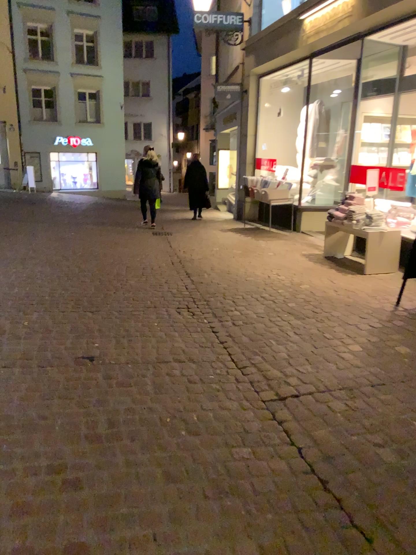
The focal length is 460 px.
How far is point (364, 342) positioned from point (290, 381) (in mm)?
853

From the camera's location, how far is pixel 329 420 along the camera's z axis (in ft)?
7.88

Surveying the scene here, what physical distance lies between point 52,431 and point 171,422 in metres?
0.57

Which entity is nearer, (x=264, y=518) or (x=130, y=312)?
(x=264, y=518)

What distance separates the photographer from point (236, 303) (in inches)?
167

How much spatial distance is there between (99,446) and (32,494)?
373mm

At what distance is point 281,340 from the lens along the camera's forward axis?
3432 millimetres

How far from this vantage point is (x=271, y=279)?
494cm

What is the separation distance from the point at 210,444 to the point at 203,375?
28.5 inches

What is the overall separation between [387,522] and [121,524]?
1000 mm

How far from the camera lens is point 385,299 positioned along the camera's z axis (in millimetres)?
4293

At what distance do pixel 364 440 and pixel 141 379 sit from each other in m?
1.29

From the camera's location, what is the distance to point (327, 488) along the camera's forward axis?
1.92 meters

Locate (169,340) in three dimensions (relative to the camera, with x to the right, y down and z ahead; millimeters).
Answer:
(-282, 510, 3393)

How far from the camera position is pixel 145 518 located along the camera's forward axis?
1.70 meters

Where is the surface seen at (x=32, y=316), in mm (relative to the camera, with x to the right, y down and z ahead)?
(-1382, 357, 3631)

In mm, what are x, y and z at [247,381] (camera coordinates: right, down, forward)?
(244, 674, 2809)

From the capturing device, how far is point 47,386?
2.60 metres

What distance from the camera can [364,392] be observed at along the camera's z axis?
8.77 ft
